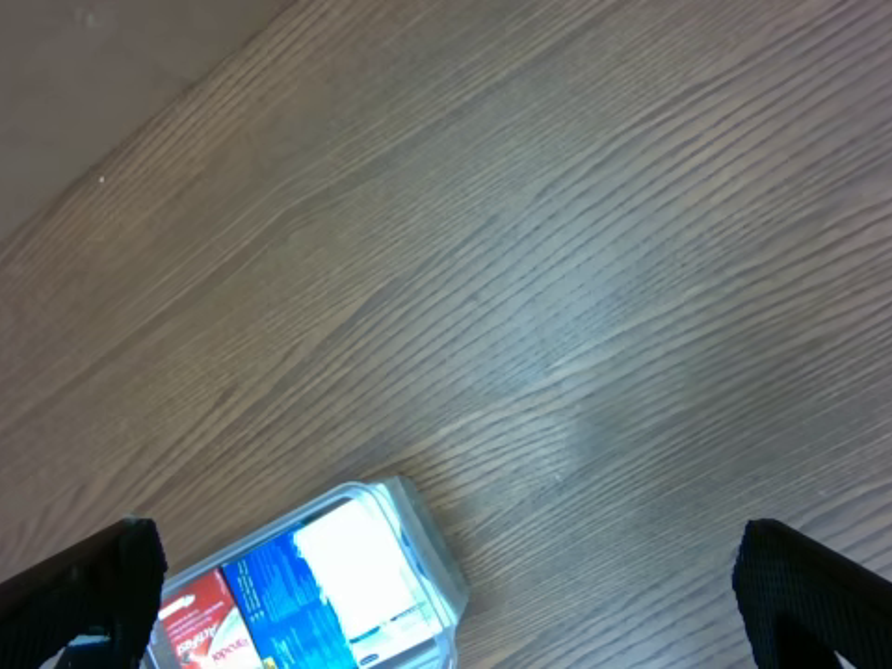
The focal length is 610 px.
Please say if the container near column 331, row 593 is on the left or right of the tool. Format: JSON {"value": "left"}
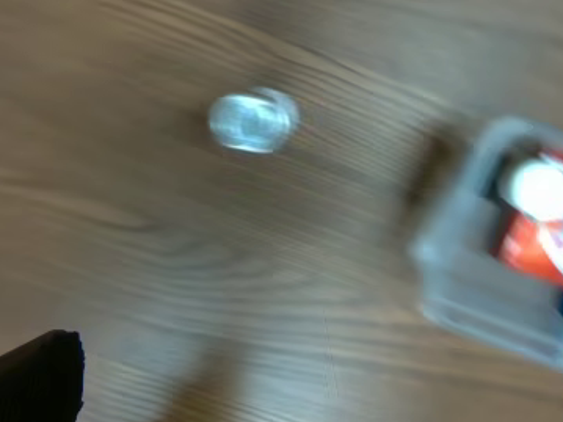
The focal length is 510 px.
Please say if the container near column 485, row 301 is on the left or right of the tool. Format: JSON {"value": "right"}
